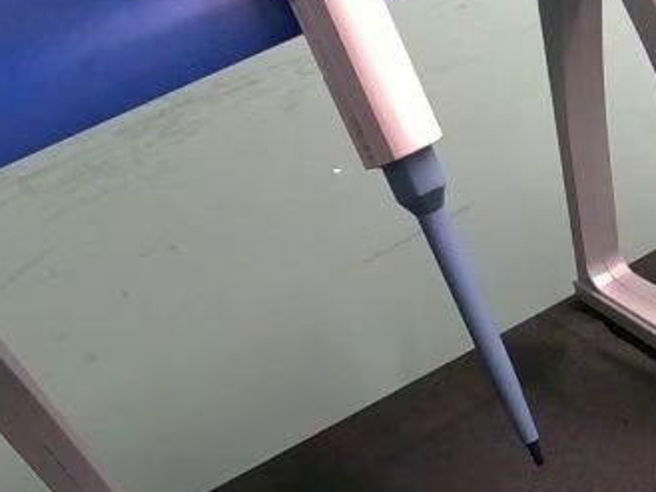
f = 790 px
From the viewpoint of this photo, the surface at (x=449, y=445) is 366 mm away.
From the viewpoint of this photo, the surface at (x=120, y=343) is 671 mm away.
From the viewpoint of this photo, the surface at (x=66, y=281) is 647 mm away.
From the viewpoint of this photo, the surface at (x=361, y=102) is 223 mm away.
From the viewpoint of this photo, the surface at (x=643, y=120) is 751 mm away.
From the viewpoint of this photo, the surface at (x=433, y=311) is 747 mm away.
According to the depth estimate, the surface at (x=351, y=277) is 715 mm from the camera.
